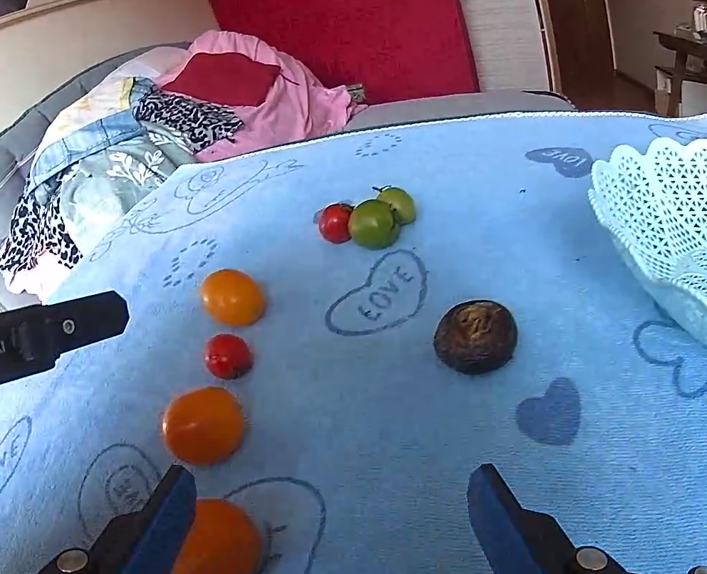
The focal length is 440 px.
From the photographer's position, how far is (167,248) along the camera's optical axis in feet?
1.314

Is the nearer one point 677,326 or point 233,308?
point 677,326

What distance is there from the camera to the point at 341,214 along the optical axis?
31.5 centimetres

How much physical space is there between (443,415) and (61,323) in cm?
16.1

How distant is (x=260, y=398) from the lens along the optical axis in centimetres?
22.3

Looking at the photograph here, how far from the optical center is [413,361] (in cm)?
21.8

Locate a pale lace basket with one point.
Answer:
[690, 227]

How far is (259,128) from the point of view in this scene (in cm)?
142.1

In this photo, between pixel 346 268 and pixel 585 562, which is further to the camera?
pixel 346 268

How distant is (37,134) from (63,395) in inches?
68.28

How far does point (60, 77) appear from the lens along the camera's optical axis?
1656 mm

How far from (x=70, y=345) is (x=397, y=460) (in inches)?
5.49

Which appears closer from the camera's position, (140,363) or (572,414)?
(572,414)

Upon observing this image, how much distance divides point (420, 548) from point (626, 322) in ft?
0.510

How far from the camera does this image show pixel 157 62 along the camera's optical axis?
1828mm

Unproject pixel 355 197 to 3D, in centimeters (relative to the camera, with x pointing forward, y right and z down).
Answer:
(37.9, 0.2, -7.8)

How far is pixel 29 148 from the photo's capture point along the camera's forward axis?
135.9cm

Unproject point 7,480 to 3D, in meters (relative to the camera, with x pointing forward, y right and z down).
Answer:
(0.208, -0.238, 0.122)
